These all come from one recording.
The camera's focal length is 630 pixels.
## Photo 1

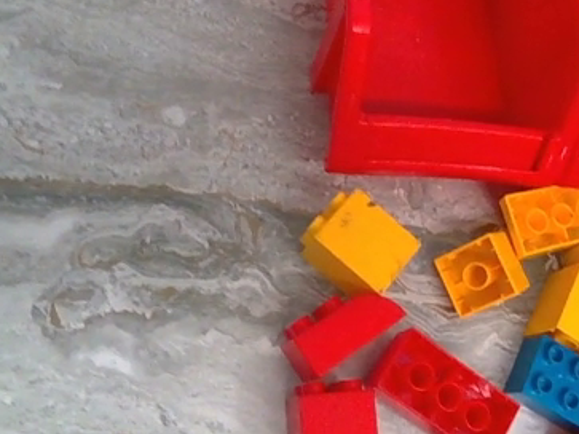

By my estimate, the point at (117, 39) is 0.314 m from the camera.
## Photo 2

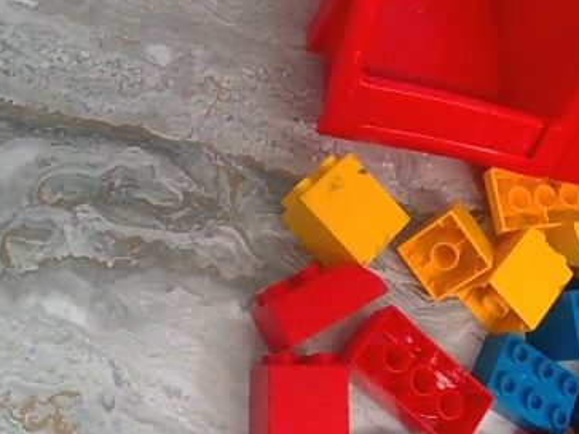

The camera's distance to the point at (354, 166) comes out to 0.263 m.
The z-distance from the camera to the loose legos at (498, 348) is 0.276 m.
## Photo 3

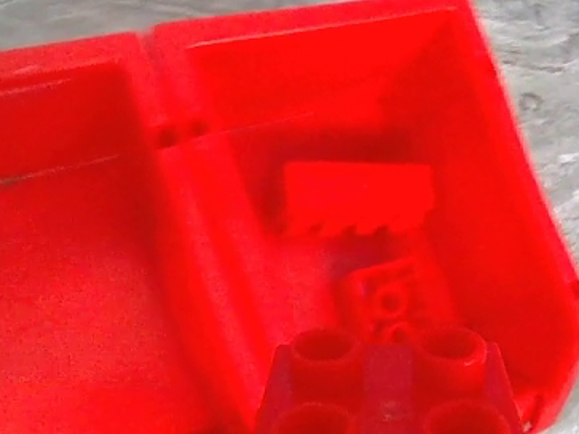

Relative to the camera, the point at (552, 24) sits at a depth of 0.347 m.
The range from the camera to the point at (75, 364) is 0.243 m.
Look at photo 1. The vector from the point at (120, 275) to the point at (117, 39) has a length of 0.114 m.
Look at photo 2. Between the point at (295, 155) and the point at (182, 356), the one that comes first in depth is the point at (182, 356).
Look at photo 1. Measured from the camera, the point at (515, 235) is 0.298 m away.
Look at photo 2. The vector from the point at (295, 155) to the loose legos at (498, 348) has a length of 0.129 m.
